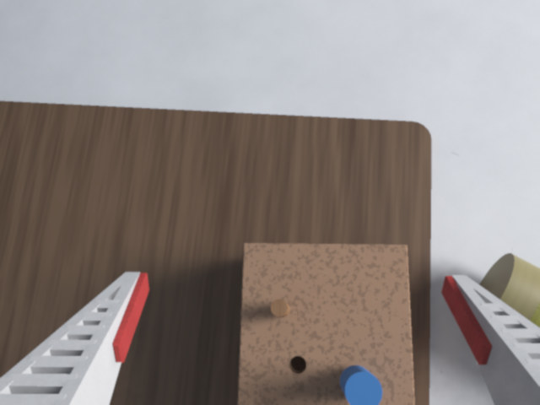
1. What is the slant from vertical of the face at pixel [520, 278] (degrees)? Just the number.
71
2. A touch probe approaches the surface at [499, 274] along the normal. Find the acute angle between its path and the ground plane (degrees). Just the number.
0
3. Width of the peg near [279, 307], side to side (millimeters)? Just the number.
7
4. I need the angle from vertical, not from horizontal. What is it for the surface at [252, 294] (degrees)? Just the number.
90
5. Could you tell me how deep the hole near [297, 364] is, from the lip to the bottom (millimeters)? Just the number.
14
